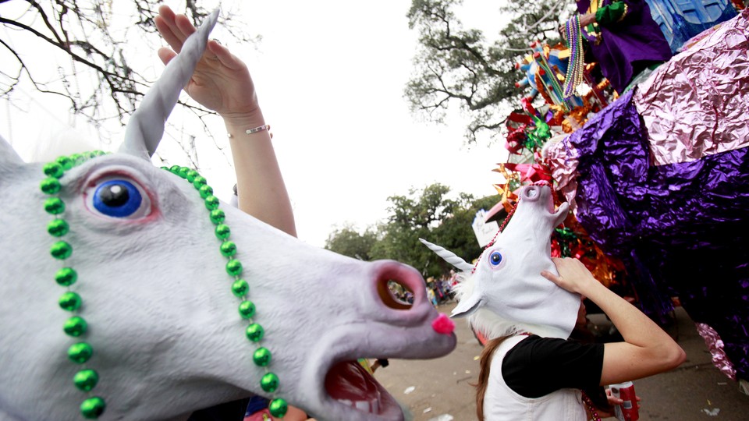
Estimate the distance from the camera to the black t-shirt. Use cm. No need to be exact. Return JSON. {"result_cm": 100}
Looking at this photo, is the point at x=32, y=226 or the white unicorn mask near x=516, y=275 farther from where the picture was taken? Return JSON. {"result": "white unicorn mask near x=516, y=275"}
Give me the difference in range between the point at x=690, y=74 and the point at x=86, y=221, the first being farther. Use cm. No need to be exact. Return JSON. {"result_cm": 83}
Range to the point at x=167, y=245? Use cm. No need to be exact. Return JSON. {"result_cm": 60}
How far from the white unicorn mask near x=516, y=275 is the black t-shirt near x=551, y=366? Use cm. No need to be exact. Return JSON. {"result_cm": 27}
